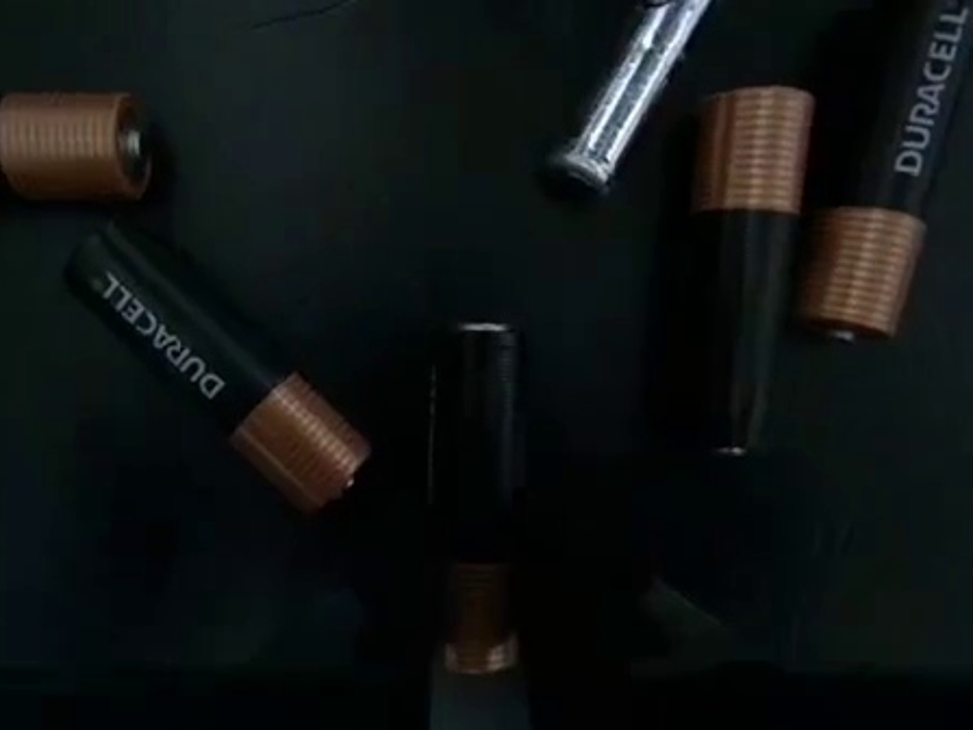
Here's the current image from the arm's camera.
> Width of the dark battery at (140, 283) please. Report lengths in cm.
1.3 centimeters.
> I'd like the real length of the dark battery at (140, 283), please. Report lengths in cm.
4.8 centimeters.
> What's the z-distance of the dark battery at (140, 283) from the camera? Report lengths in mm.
95 millimeters.
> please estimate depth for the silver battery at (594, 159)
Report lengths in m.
0.095 meters.
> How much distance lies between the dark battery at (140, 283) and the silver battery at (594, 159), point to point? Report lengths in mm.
64 millimeters.
